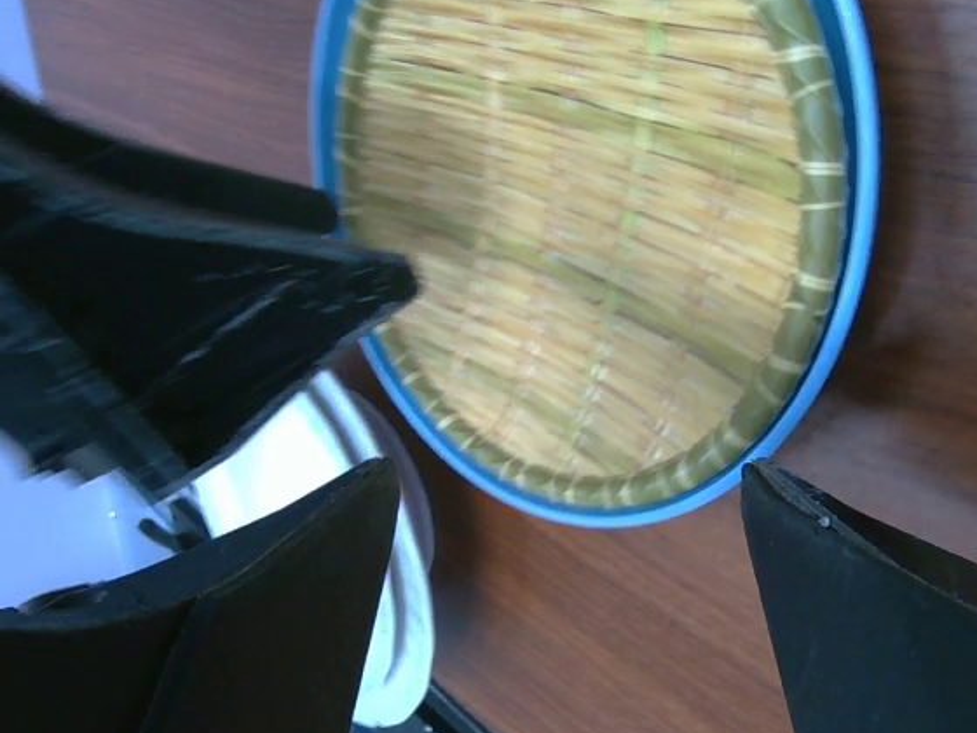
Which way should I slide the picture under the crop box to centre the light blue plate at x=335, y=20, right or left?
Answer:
Right
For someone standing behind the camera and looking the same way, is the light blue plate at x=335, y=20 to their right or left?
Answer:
Left
